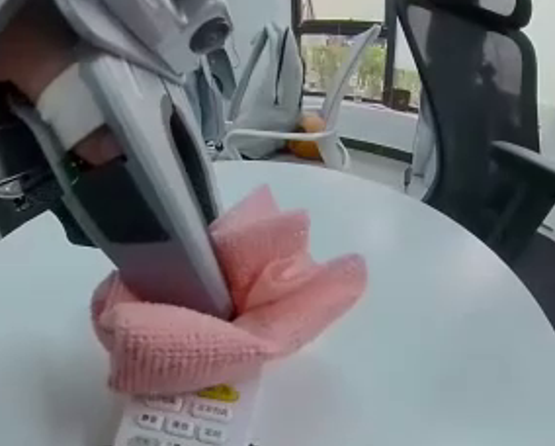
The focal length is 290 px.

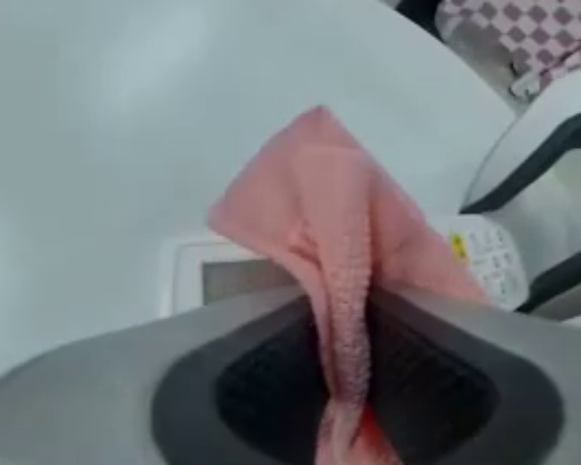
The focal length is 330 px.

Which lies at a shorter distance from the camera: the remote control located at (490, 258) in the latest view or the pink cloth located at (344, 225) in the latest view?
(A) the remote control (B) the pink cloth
(B)
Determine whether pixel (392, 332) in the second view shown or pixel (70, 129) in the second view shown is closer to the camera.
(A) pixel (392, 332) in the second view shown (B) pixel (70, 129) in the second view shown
(A)
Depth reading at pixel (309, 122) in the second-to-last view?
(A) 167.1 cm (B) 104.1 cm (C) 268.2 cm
(B)
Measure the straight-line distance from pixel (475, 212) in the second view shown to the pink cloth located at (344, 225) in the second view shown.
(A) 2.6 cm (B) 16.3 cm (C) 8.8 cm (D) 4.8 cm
(C)
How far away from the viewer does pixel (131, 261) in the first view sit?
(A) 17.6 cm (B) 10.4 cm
(B)
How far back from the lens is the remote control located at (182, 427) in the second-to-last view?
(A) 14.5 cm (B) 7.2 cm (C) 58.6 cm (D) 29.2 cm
(B)
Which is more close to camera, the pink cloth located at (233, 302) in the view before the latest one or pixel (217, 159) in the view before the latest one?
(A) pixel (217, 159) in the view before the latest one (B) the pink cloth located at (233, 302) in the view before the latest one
(B)
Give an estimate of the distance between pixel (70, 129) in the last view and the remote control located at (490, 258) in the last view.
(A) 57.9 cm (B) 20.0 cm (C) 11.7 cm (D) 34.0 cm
(B)
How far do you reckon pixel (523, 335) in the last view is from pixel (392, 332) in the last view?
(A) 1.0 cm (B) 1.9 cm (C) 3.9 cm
(C)
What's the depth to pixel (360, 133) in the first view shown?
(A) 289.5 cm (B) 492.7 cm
(A)
